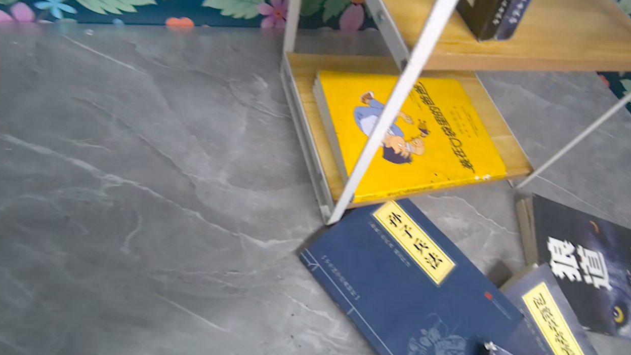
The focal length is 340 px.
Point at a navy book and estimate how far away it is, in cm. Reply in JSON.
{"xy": [422, 303], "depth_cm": 31.9}
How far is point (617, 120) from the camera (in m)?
0.692
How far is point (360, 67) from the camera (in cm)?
42.5
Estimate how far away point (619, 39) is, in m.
0.295
